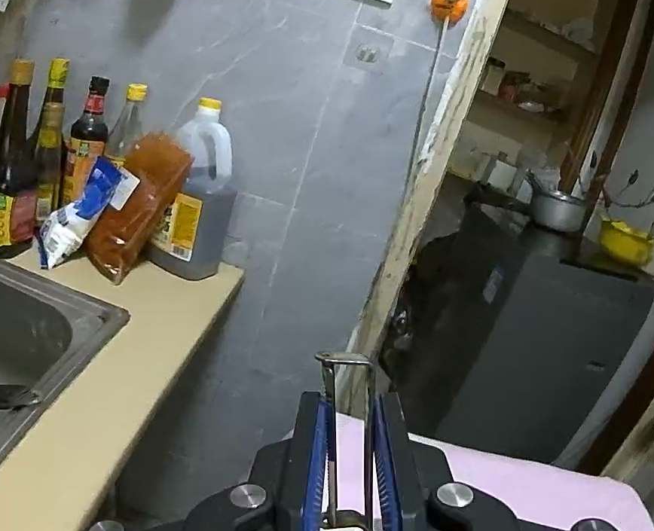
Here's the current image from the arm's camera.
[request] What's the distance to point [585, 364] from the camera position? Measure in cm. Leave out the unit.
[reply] 118
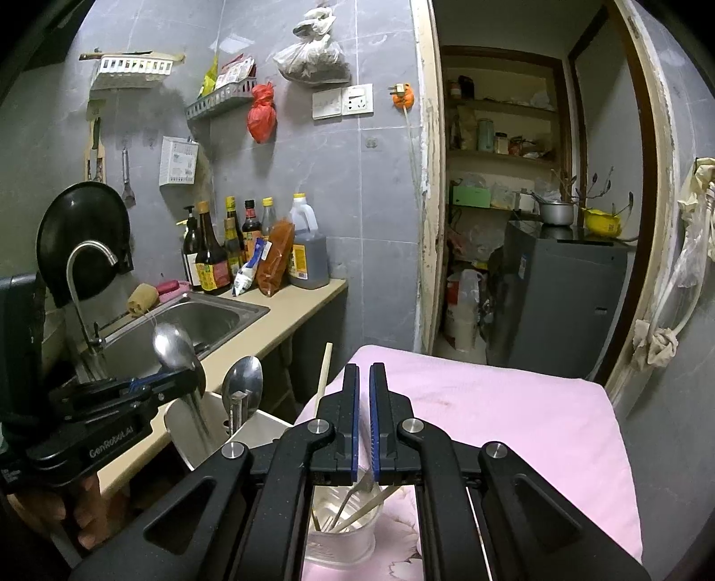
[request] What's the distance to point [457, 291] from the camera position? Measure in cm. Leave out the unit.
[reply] 155
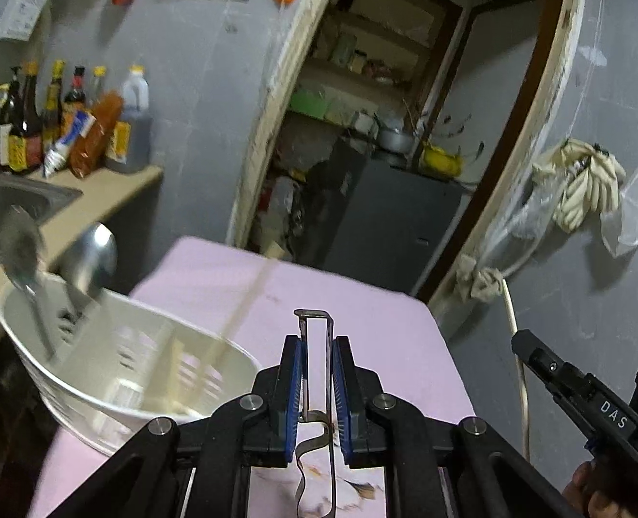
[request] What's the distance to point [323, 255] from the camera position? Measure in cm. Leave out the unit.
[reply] 129
